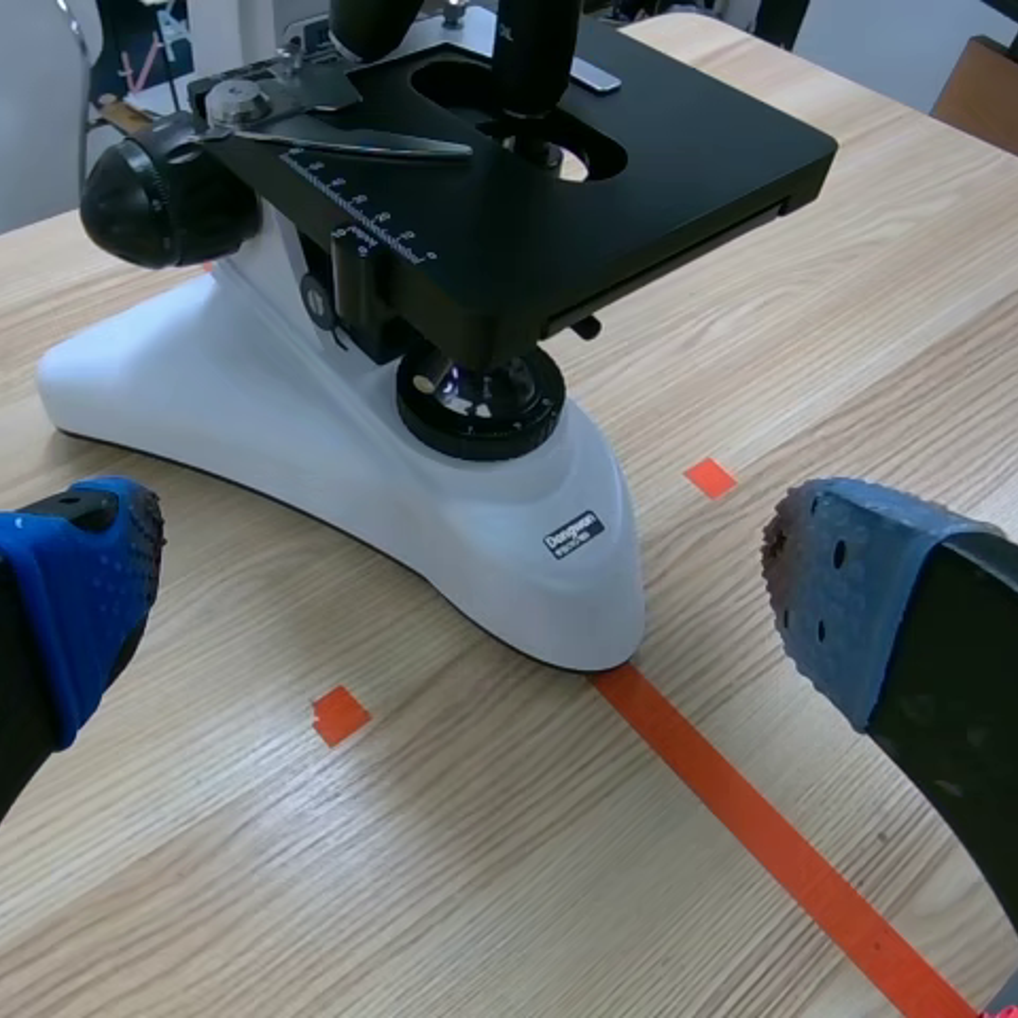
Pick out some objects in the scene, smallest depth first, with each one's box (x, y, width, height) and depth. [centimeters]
- white and black microscope: [38, 0, 798, 672], 21.1 cm
- orange tape strip: [594, 666, 382, 352], 28.6 cm
- orange tape strip: [314, 685, 57, 64], 32.3 cm
- orange tape square: [685, 458, 53, 40], 40.2 cm

